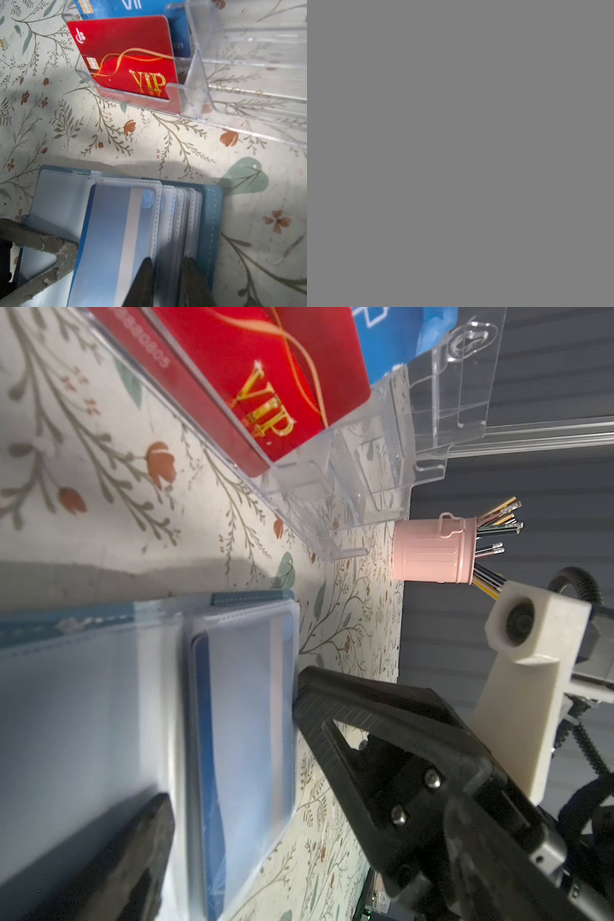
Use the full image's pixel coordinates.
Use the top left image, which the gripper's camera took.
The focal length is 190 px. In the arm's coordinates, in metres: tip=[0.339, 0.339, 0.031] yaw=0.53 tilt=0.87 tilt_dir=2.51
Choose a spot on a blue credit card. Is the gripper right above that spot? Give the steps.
Blue credit card: pixel (109, 244)
Going straight down, the gripper lands at: (167, 269)
Gap right in the picture ≈ -0.033 m
Gap up in the picture ≈ 0.010 m
Picture right, in the arm's axes = (cos(yaw), sin(yaw)) = (cos(0.53), sin(0.53)) = (0.863, 0.506)
Picture up, in the arm's axes = (-sin(yaw), cos(yaw)) = (-0.506, 0.863)
Move = gap right × picture right + gap up × picture up = -0.033 × (0.863, 0.506) + 0.010 × (-0.506, 0.863) = (-0.034, -0.008) m
New position = tip + move = (0.339, 0.339) + (-0.034, -0.008) = (0.305, 0.331) m
Distance to move = √((-0.034)² + (-0.008)²) = 0.035 m
Lined up (within 0.02 m)? 0.035 ≥ 0.02, so no
